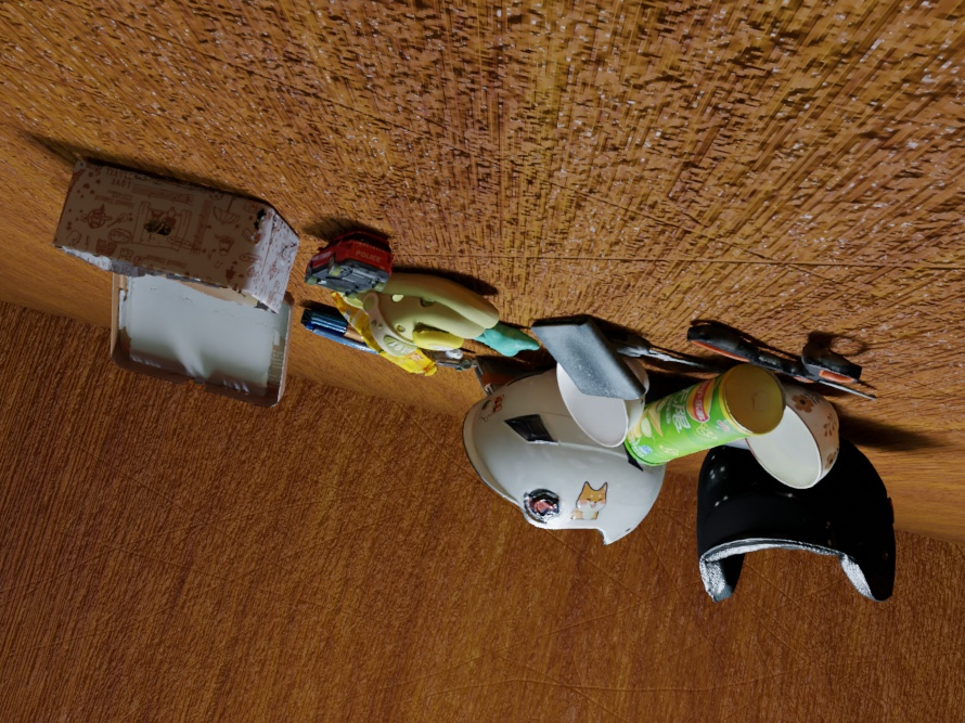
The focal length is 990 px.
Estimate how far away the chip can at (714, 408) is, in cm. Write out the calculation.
Opposite edges: (624, 441), (783, 393)
Physical span across the view ≈ 17.5 cm
Apparent span = √((783 - 624)² + (441 - 393)²) = 166 px
Depth = focal length × physical span / apparent span = 990 × 17.5 / 166 = 104.4 cm
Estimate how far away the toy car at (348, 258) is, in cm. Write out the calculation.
Opposite edges: (307, 263), (392, 262)
Physical span across the view ≈ 7.4 cm
Apparent span = √((392 - 307)² + (263 - 262)²) = 85 px
Depth = focal length × physical span / apparent span = 990 × 7.4 / 85 = 86.2 cm
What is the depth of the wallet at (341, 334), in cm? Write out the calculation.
Opposite edges: (300, 322), (377, 352)
Physical span across the view ≈ 11.6 cm
Apparent span = √((377 - 300)² + (352 - 322)²) = 83 px
Depth = focal length × physical span / apparent span = 990 × 11.6 / 83 = 138.4 cm
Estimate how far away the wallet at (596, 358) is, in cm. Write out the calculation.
Opposite edges: (533, 323), (645, 392)
Physical span across the view ≈ 13.3 cm
Apparent span = √((645 - 533)² + (392 - 323)²) = 132 px
Depth = focal length × physical span / apparent span = 990 × 13.3 / 132 = 99.8 cm
